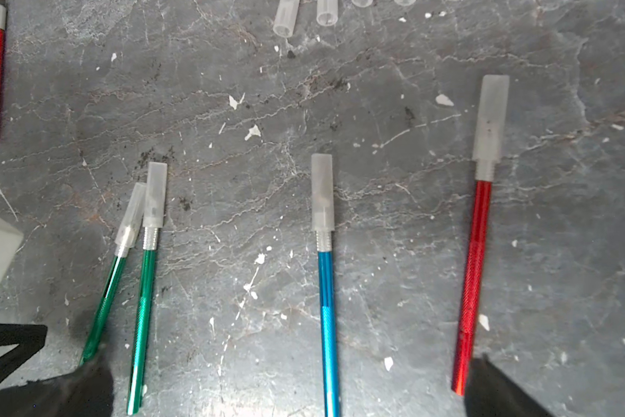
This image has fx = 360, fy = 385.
1. Move the end effector until it points at the translucent protective cap near column 320, row 159 — how far in each direction, sideways and vertical?
Shift 1.4 centimeters right and 0.3 centimeters up.
2. How far away along the pointing direction is the translucent protective cap near column 320, row 159 from the gripper fingertips?
It's 11.9 centimeters.
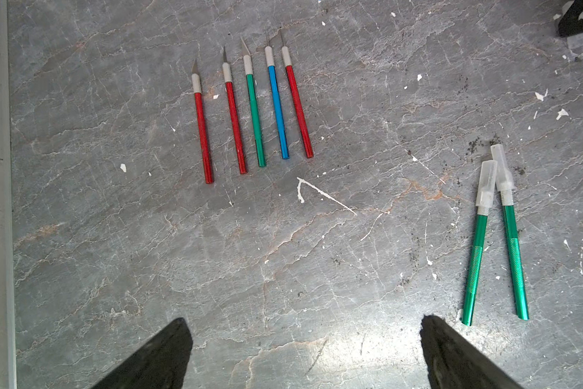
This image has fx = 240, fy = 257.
3. Move the end effector until it points at the translucent cap near column 504, row 177 — how far in each direction, sideways and vertical?
Shift 17.9 centimeters right and 1.0 centimeters up.
4. How far away along the pointing direction is the translucent cap near column 504, row 177 from the gripper fingertips?
It's 13.7 centimeters.
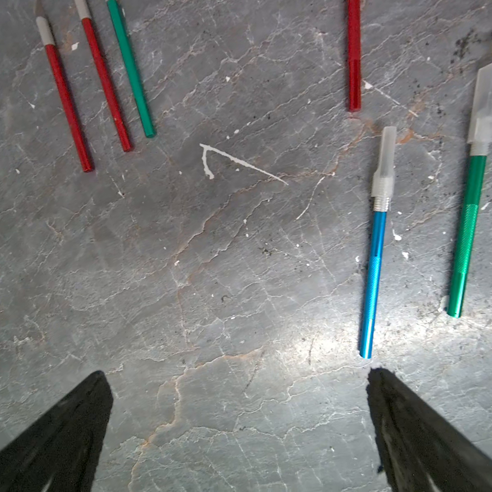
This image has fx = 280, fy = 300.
5. Move the end effector until it points at the translucent protective cap near column 383, row 175 — how far in each direction, sideways and vertical?
Shift 8.9 centimeters right and 4.2 centimeters up.
6. How far away along the pointing direction is the translucent protective cap near column 383, row 175 from the gripper fingertips?
It's 10.6 centimeters.
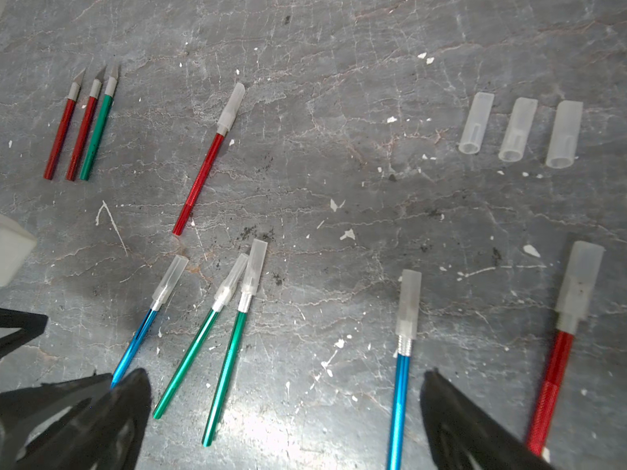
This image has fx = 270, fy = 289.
7. Move the end effector until it points at the translucent protective cap near column 585, row 258 — how far in each direction, sideways and vertical?
Shift 16.7 centimeters right and 0.4 centimeters up.
8. How far away along the pointing direction is the translucent protective cap near column 585, row 258 from the gripper fingertips?
It's 6.9 centimeters.
